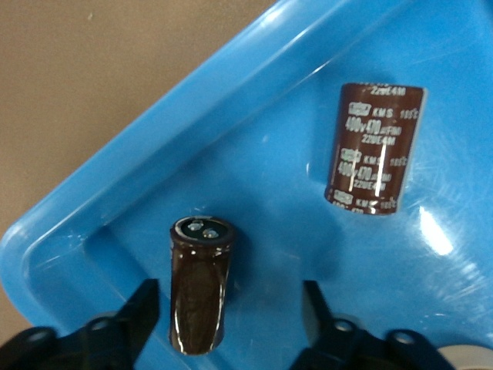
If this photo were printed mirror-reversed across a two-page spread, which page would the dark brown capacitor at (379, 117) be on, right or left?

left

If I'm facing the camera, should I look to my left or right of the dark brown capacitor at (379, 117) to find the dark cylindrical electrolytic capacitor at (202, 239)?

right

